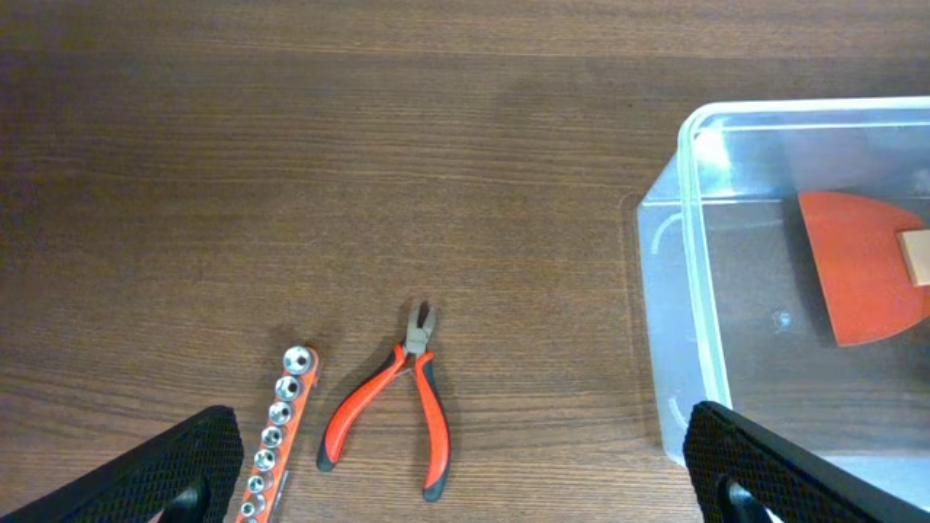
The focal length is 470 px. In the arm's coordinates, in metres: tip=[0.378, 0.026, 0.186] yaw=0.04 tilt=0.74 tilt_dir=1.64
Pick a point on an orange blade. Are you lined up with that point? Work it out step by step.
Orange blade: pixel (876, 304)
Where the gripper would land if lowered vertically: (471, 410)
Error right in the picture ≈ 0.245 m
Error up in the picture ≈ 0.064 m
Picture right, in the arm's axes = (cos(yaw), sin(yaw)) = (cos(0.04), sin(0.04)) = (0.999, 0.040)
Picture up, in the arm's axes = (-sin(yaw), cos(yaw)) = (-0.040, 0.999)
Move = error right · picture right + error up · picture up = 0.245 · (0.999, 0.040) + 0.064 · (-0.040, 0.999) = (0.242, 0.074) m
New position = tip + move = (0.378, 0.026) + (0.242, 0.074) = (0.620, 0.100) m
Length of the move = √(0.242² + 0.074²) = 0.253 m
Lined up (within 0.02 m)? 0.253 ≥ 0.02, so no
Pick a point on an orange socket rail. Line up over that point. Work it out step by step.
Orange socket rail: pixel (295, 384)
Where the gripper would land if lowered vertically: (471, 410)
Error right in the picture ≈ -0.102 m
Error up in the picture ≈ 0.013 m
Picture right, in the arm's axes = (cos(yaw), sin(yaw)) = (cos(0.04), sin(0.04)) = (0.999, 0.040)
Picture up, in the arm's axes = (-sin(yaw), cos(yaw)) = (-0.040, 0.999)
Move = error right · picture right + error up · picture up = -0.102 · (0.999, 0.040) + 0.013 · (-0.040, 0.999) = (-0.102, 0.009) m
New position = tip + move = (0.378, 0.026) + (-0.102, 0.009) = (0.276, 0.035) m
Length of the move = √((-0.102)² + 0.009²) = 0.102 m
Already lined up (within 0.02 m)? 0.102 ≥ 0.02, so no
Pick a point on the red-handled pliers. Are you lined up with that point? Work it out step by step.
Red-handled pliers: pixel (411, 347)
Where the gripper would land if lowered vertically: (471, 410)
Error right in the picture ≈ -0.036 m
Error up in the picture ≈ 0.035 m
Picture right, in the arm's axes = (cos(yaw), sin(yaw)) = (cos(0.04), sin(0.04)) = (0.999, 0.040)
Picture up, in the arm's axes = (-sin(yaw), cos(yaw)) = (-0.040, 0.999)
Move = error right · picture right + error up · picture up = -0.036 · (0.999, 0.040) + 0.035 · (-0.040, 0.999) = (-0.037, 0.034) m
New position = tip + move = (0.378, 0.026) + (-0.037, 0.034) = (0.341, 0.060) m
Length of the move = √((-0.037)² + 0.034²) = 0.050 m
Lined up (within 0.02 m)? 0.050 ≥ 0.02, so no
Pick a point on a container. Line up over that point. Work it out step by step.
Container: pixel (744, 349)
Where the gripper would land if lowered vertically: (471, 410)
Error right in the picture ≈ 0.169 m
Error up in the picture ≈ 0.037 m
Picture right, in the arm's axes = (cos(yaw), sin(yaw)) = (cos(0.04), sin(0.04)) = (0.999, 0.040)
Picture up, in the arm's axes = (-sin(yaw), cos(yaw)) = (-0.040, 0.999)
Move = error right · picture right + error up · picture up = 0.169 · (0.999, 0.040) + 0.037 · (-0.040, 0.999) = (0.167, 0.044) m
New position = tip + move = (0.378, 0.026) + (0.167, 0.044) = (0.545, 0.070) m
Length of the move = √(0.167² + 0.044²) = 0.173 m
Already lined up (within 0.02 m)? 0.173 ≥ 0.02, so no
